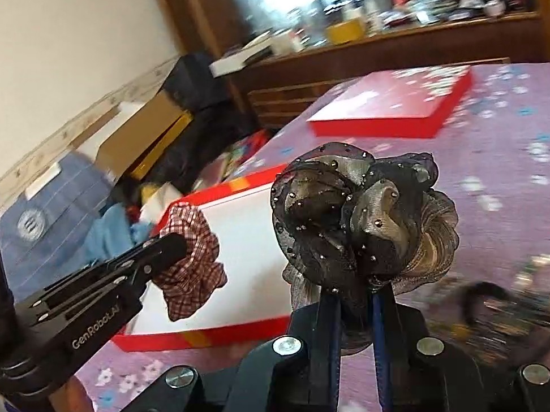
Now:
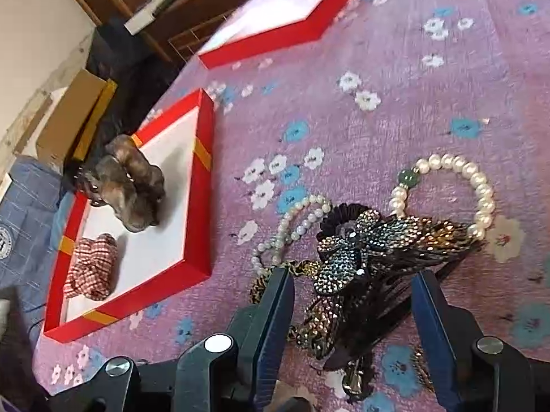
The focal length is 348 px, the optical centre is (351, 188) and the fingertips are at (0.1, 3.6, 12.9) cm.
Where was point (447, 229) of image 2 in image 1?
out of view
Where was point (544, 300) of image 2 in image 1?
out of view
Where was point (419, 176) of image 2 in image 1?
[537, 268]
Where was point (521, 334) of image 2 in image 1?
out of view
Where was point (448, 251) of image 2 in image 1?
out of view
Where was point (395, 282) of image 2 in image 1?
[521, 341]
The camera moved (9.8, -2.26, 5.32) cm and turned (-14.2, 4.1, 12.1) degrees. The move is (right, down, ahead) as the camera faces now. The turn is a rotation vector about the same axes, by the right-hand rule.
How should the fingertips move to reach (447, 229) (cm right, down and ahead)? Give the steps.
Match in image 1: out of view, so can't triangulate
Depth: about 15.9 cm
Right of the camera: about 4.5 cm
Down from the camera: about 2.0 cm
From the fingertips = (right, down, depth) - fingertips = (4.5, 2.0, 15.9) - (0.1, 3.6, 12.9) = (4.4, -1.6, 3.0) cm
Would closing now pinch that exact spot? no
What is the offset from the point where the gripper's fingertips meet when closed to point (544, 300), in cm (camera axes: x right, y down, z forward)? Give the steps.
Match in image 1: out of view, so can't triangulate
Depth: about 14.4 cm
Right of the camera: about 9.4 cm
Down from the camera: about 5.5 cm
From the fingertips = (right, down, depth) - fingertips = (9.4, 5.5, 14.4) - (0.1, 3.6, 12.9) = (9.3, 1.9, 1.5) cm
Would closing now pinch that exact spot? no
